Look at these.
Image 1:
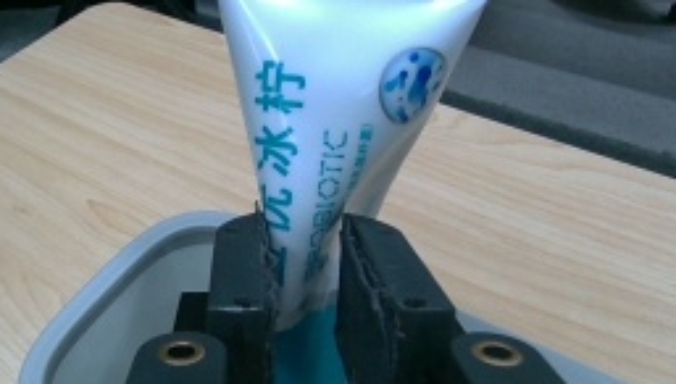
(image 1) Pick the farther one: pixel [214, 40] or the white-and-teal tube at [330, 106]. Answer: Pixel [214, 40].
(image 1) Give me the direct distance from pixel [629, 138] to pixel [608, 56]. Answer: 12.3 inches.
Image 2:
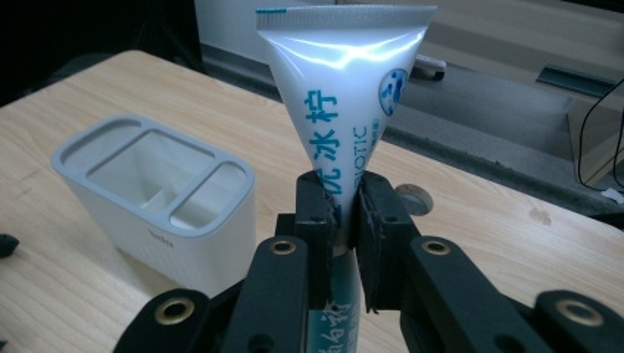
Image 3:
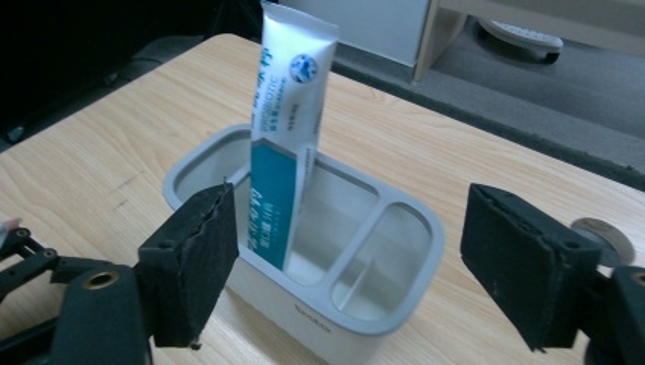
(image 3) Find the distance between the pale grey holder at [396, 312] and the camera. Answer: 5.5 inches.
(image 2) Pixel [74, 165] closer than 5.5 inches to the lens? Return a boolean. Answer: False
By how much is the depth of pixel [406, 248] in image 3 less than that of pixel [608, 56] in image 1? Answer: 53.2 inches.
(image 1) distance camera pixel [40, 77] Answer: 15.3 inches.
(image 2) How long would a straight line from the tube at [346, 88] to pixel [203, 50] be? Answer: 73.4 inches.
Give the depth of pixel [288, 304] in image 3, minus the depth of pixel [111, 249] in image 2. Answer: -5.5 inches.
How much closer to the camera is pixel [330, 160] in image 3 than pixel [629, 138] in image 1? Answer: 44.1 inches.
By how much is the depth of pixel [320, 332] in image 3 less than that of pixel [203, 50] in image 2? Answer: 61.2 inches.
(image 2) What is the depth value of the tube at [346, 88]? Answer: 3.2 inches.
